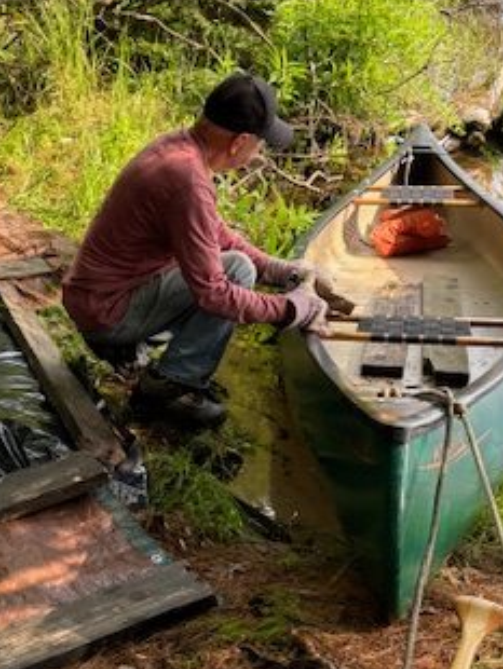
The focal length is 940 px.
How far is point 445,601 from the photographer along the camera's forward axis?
3046 millimetres

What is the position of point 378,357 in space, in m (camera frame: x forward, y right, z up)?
(4.19, 0.55, -0.10)

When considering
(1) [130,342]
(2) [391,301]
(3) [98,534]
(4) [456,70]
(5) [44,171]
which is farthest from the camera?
(4) [456,70]

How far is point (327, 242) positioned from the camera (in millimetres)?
5456

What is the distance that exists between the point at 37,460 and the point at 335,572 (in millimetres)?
1094

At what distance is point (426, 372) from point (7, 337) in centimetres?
180

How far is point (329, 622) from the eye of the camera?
288cm

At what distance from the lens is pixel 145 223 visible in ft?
11.8

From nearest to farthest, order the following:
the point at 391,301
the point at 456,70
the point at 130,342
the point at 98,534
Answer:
the point at 98,534 → the point at 130,342 → the point at 391,301 → the point at 456,70

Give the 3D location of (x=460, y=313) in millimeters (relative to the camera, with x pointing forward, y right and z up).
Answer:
(5044, 1079, 104)

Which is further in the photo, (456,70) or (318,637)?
(456,70)

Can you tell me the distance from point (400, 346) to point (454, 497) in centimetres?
127

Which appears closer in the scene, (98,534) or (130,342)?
(98,534)

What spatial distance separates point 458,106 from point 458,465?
8.59 m

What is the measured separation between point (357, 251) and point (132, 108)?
236 centimetres

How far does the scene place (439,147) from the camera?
22.0 feet

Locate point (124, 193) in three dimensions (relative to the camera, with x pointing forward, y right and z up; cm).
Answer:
(355, -49, 54)

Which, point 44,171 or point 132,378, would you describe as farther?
point 44,171

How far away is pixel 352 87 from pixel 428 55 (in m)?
1.39

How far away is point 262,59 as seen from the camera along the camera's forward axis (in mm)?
8297

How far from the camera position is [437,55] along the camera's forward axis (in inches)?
407

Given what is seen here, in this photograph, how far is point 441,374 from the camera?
154 inches

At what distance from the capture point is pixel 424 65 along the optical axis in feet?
28.9
